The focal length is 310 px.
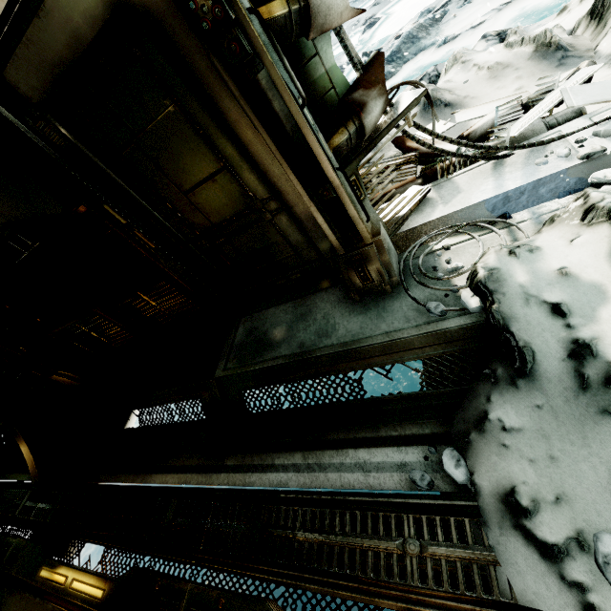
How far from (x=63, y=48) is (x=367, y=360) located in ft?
9.39

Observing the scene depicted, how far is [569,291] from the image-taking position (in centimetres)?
172

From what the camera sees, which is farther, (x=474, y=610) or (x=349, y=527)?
(x=349, y=527)

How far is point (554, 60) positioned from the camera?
12.8 feet

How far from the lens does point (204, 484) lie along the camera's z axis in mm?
3014

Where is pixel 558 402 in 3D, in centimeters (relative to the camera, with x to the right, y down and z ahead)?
(136, 52, 164)

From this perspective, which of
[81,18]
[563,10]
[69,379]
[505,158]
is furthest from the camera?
[563,10]

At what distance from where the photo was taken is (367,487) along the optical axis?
7.20ft

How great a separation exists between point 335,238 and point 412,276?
2.32 feet

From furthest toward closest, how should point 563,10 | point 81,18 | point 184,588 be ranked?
1. point 563,10
2. point 184,588
3. point 81,18

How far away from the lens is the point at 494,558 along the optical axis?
5.35 feet

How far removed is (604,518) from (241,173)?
2.94 m

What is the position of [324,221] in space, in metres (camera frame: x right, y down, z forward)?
(0.14, -0.65, 2.37)

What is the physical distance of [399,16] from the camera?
14562 millimetres

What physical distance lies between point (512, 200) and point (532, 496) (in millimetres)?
2073

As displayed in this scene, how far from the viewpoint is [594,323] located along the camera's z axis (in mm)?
1607

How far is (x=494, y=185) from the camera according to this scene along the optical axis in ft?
8.70

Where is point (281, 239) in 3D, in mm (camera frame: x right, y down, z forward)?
(-228, -621, 2857)

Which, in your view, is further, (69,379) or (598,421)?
(69,379)

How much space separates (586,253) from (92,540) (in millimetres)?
5151

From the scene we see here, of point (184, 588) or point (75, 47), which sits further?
point (184, 588)

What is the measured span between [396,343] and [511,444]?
0.89 meters

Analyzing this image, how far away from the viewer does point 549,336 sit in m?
1.71
